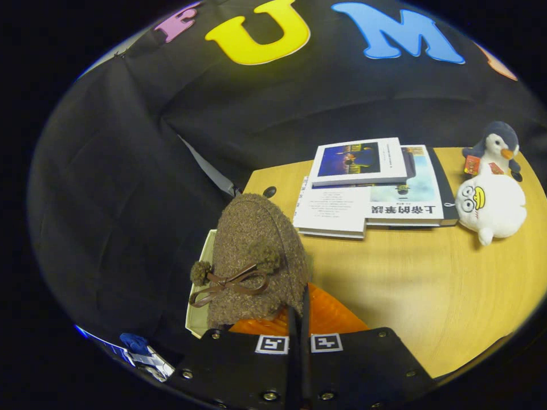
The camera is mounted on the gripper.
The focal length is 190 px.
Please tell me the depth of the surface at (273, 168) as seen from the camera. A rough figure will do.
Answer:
Maybe 774 mm.
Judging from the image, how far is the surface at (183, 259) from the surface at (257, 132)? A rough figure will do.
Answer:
About 801 mm.
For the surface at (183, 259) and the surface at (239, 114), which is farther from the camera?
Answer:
The surface at (183, 259), I'd say.
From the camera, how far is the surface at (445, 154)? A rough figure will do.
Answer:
It's roughly 381 mm from the lens.
